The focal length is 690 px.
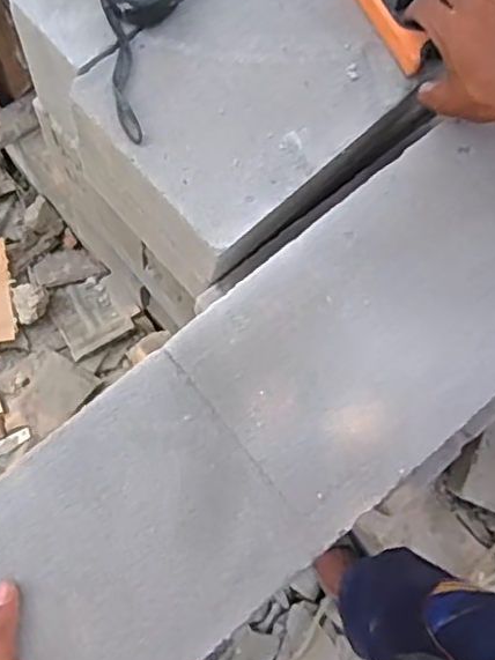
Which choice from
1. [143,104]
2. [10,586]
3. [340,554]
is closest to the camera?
[10,586]

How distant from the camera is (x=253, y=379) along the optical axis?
0.547 metres

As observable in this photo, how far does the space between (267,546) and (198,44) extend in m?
0.418

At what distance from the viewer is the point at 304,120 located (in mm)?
587

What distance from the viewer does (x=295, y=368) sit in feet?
1.811

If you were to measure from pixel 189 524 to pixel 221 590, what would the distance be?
0.052 metres

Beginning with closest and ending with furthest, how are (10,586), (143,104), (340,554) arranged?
1. (10,586)
2. (143,104)
3. (340,554)

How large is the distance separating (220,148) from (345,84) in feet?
0.413

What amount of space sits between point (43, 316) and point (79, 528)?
41.15 inches

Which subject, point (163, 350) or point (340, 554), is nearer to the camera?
point (163, 350)

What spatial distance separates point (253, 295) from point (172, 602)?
0.237 meters

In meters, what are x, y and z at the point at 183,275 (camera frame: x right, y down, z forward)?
(-0.065, -0.056, 0.693)

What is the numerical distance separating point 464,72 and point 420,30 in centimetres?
7.3

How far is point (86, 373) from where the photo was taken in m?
1.457

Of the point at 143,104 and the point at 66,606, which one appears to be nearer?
the point at 66,606

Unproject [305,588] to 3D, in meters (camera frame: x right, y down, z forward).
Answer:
(0.114, 0.514, 1.426)

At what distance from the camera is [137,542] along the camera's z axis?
519mm

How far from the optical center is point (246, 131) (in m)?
0.581

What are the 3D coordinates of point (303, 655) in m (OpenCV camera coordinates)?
(0.106, 0.626, 1.386)

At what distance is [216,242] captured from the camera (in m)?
0.560

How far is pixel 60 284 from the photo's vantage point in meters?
1.496

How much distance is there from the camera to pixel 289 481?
54.0cm

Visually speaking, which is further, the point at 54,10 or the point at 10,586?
the point at 54,10
